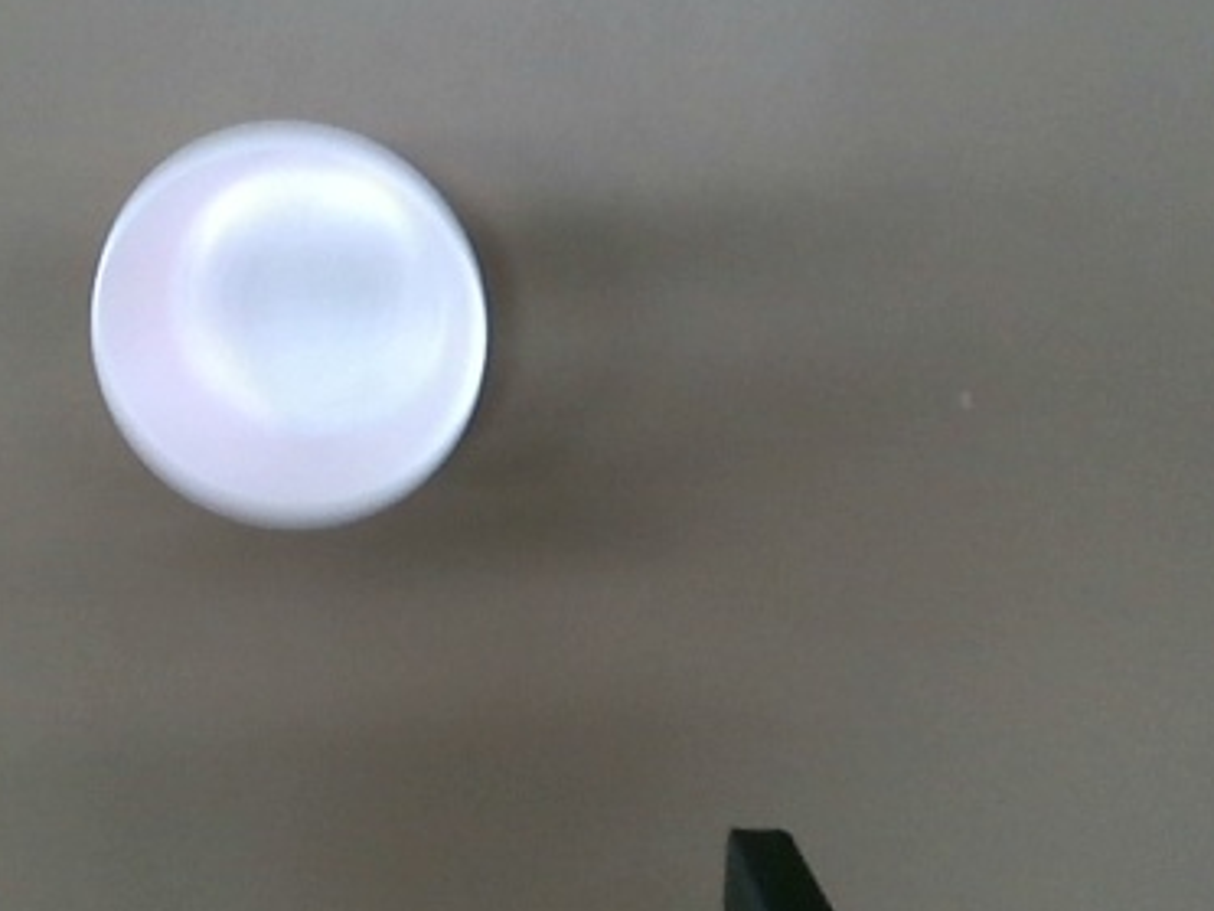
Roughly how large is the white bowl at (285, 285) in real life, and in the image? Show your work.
True size ~ 13.1 cm
Opposite edges: (288, 122), (288, 524)
Size in pixels = 524 - 122 = 402 px
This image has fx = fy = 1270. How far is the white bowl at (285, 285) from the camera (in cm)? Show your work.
Distance from the camera = focal length * true size / size in pixels = 1270 * 13.1 / 402 = 41.4 cm
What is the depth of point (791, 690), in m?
0.44
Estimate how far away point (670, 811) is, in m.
0.45
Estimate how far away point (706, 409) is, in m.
0.42
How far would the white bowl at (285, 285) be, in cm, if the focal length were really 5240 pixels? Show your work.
Distance from the camera = focal length * true size / size in pixels = 5240 * 13.1 / 402 = 170.8 cm
